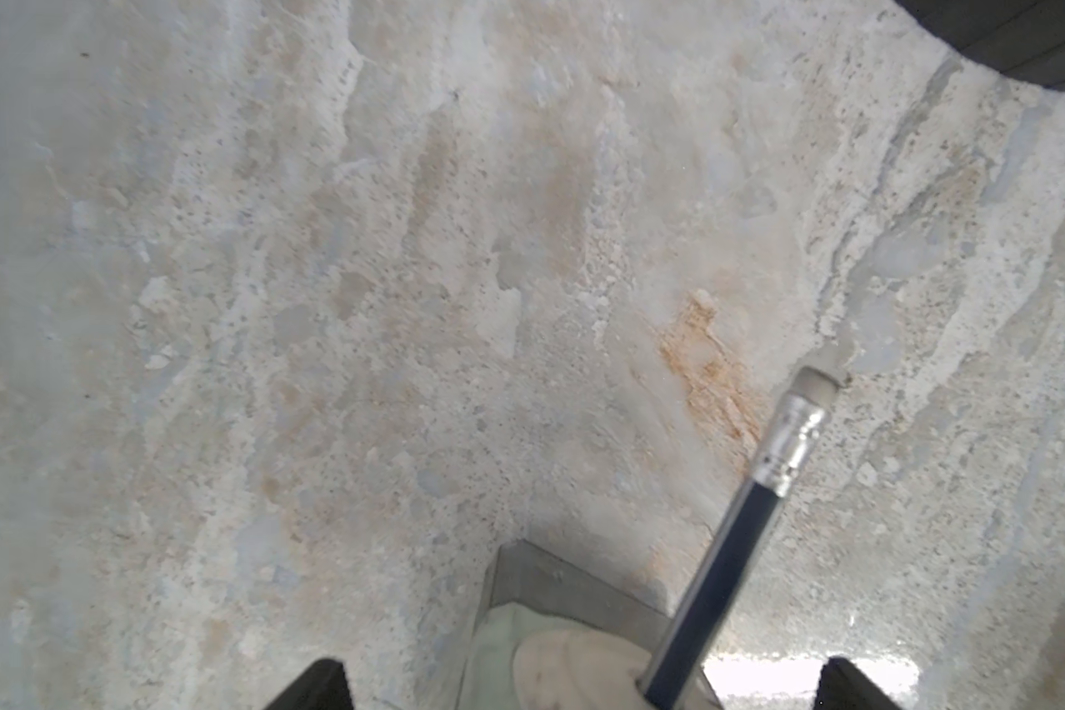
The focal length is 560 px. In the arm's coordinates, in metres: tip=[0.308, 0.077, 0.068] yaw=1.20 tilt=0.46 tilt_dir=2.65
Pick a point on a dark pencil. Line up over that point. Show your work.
Dark pencil: at (730, 547)
Where the gripper would land: (572, 555)
Offset right in the picture ≈ 0.022 m
Offset up in the picture ≈ 0.024 m
Picture right, in the arm's axes = (cos(yaw), sin(yaw)) = (cos(1.20), sin(1.20)) = (0.362, 0.932)
Picture up, in the arm's axes = (-sin(yaw), cos(yaw)) = (-0.932, 0.362)
Move = offset right × picture right + offset up × picture up = 0.022 × (0.362, 0.932) + 0.024 × (-0.932, 0.362) = (-0.014, 0.029) m
Target = tip + move = (0.308, 0.077) + (-0.014, 0.029) = (0.294, 0.106) m
Distance to move = √((-0.014)² + 0.029²) = 0.032 m
Lined up already (within 0.02 m)? 0.032 ≥ 0.02, so no
